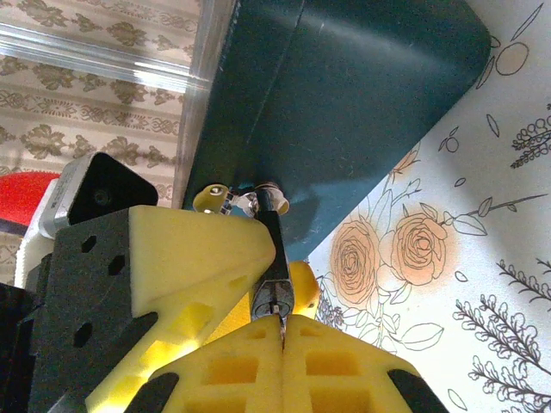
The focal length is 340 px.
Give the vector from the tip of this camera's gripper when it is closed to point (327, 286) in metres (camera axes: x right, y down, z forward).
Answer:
(0.025, 0.007, 0.085)

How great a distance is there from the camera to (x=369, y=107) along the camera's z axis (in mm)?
104

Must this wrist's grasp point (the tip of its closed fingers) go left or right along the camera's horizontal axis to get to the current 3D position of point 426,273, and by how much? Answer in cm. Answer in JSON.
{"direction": "right", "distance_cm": 5.1}

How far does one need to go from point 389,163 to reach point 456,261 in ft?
0.152

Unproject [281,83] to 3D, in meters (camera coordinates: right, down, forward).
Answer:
(0.001, -0.033, 0.091)

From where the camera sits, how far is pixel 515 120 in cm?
9.3

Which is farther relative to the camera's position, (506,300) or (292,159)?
(292,159)

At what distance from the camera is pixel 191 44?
2.124ft

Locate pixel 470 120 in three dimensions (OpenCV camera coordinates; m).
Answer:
(0.061, -0.028, 0.106)

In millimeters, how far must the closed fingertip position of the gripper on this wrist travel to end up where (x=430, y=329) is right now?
55

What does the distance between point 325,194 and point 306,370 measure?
89mm

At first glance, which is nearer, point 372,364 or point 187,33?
point 372,364

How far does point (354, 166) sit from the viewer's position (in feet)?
0.429

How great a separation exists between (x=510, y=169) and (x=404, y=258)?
1.93 inches

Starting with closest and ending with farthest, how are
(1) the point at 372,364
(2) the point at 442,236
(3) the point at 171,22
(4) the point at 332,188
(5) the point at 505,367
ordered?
1. (1) the point at 372,364
2. (5) the point at 505,367
3. (2) the point at 442,236
4. (4) the point at 332,188
5. (3) the point at 171,22

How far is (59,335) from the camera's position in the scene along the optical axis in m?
0.081

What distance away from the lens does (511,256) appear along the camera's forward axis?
0.296 feet

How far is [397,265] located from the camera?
0.131 metres

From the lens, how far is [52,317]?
0.281 ft

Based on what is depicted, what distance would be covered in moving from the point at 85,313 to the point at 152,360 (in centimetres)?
2.0

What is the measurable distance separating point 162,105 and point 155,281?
2.374ft

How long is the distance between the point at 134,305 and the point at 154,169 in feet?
2.205

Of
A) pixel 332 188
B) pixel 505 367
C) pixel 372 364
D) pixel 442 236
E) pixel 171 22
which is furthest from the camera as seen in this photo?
pixel 171 22

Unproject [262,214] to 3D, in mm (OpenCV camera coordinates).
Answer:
(-5, 3, 112)

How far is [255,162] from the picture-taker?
0.380 ft

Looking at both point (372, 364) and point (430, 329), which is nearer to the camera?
point (372, 364)

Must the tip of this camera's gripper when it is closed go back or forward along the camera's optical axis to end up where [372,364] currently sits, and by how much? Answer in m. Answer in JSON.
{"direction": "back", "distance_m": 0.028}
